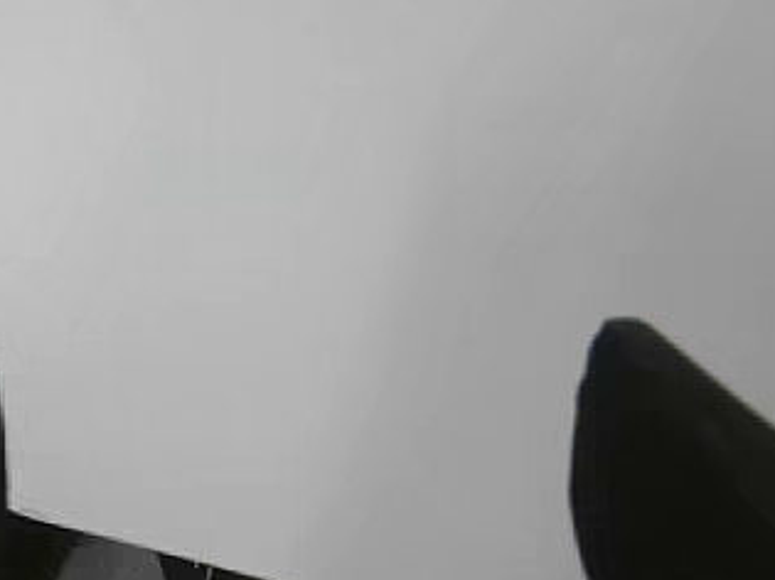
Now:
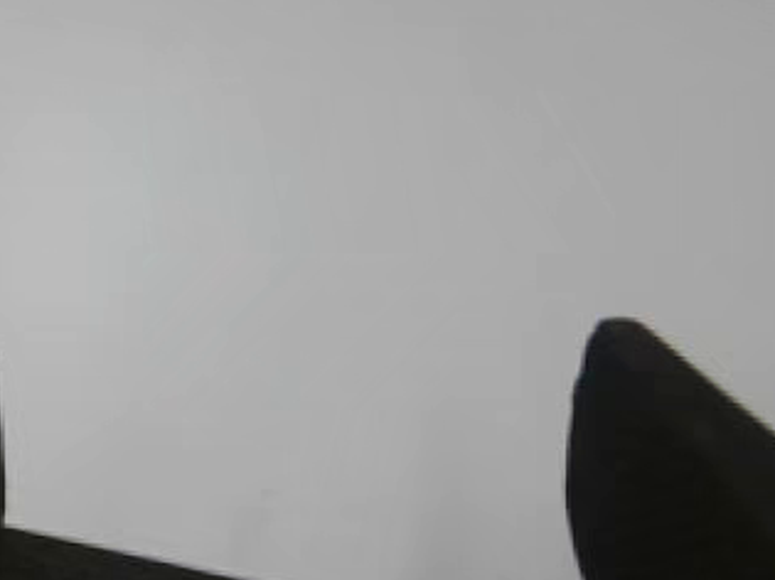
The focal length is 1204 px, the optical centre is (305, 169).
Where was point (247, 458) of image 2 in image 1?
[306, 476]
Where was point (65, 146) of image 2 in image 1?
[116, 133]
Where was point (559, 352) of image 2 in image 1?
hidden
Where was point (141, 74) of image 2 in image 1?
[198, 49]
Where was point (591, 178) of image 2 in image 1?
[690, 194]
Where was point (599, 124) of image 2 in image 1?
[708, 128]
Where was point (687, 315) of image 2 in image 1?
[768, 352]
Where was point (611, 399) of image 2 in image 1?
on the gripper
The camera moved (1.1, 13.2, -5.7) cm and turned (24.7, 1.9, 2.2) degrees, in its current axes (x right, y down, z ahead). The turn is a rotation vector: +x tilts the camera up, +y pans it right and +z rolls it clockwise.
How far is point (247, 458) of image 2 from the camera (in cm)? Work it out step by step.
Match in image 1: (306, 476)
Lens distortion: small
With the camera's turn undone = (306, 476) rotated by (-24.7, -1.9, -2.2) degrees = (287, 1145)
Shift in y = 1145 − 458 = 687 px
Pixels from centre = 1145 − 169 = 976 px
Depth = (focal length × move down − pixels from centre × move ahead) ÷ shift = (1204 × 13.2 − 976 × (-5.7)) ÷ 687 = (15892.8 − (-5563.2)) ÷ 687 = 21456 ÷ 687 = 31.2 cm
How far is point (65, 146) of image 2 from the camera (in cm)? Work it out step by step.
Match in image 1: (116, 133)
Lens distortion: small
With the camera's turn undone = (116, 133) rotated by (-24.7, -1.9, -2.2) degrees = (65, 690)
Shift in y = 690 − 146 = 544 px
Pixels from centre = 690 − 169 = 521 px
Depth = (focal length × move down − pixels from centre × move ahead) ÷ shift = (1204 × 13.2 − 521 × (-5.7)) ÷ 544 = (15892.8 − (-2969.7)) ÷ 544 = 18862.5 ÷ 544 = 34.7 cm
